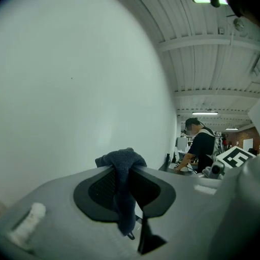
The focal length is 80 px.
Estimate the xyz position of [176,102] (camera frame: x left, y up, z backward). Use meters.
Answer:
(-2.109, 1.215, -3.175)

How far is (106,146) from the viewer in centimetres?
23.4

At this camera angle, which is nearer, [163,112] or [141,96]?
[141,96]

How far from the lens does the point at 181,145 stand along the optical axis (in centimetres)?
353.1

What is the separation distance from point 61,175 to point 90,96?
0.214 m

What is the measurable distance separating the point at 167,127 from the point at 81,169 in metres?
1.330

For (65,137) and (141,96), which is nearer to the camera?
(65,137)

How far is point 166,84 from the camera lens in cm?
127.0

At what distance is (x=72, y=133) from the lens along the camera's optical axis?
0.148 metres

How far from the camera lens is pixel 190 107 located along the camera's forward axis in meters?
3.240

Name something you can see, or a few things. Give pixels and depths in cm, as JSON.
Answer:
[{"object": "cloth", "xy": [121, 158], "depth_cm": 9.2}]

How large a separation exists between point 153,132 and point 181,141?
153.54 inches

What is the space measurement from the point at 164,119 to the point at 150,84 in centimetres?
55.3

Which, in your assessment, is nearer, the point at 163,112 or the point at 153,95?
the point at 153,95

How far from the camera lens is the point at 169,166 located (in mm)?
1081

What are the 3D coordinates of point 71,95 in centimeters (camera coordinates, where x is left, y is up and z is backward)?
(13.4, 8.2, -13.7)

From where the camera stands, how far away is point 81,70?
5.74 inches

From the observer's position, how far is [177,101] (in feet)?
9.955
